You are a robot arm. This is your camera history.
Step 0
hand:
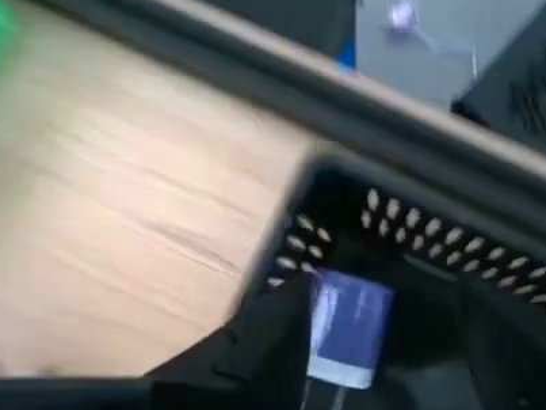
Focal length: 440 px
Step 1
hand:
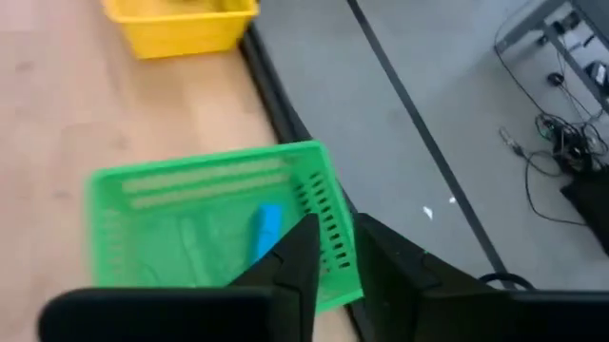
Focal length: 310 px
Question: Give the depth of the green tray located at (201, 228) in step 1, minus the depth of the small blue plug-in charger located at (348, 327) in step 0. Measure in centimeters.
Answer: 8.3 cm

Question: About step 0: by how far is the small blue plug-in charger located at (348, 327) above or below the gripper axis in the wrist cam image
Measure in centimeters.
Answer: down: 2.4 cm

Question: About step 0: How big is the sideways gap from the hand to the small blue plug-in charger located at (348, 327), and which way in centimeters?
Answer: left: 0.8 cm

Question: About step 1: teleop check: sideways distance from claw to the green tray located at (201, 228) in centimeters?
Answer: left: 8.5 cm

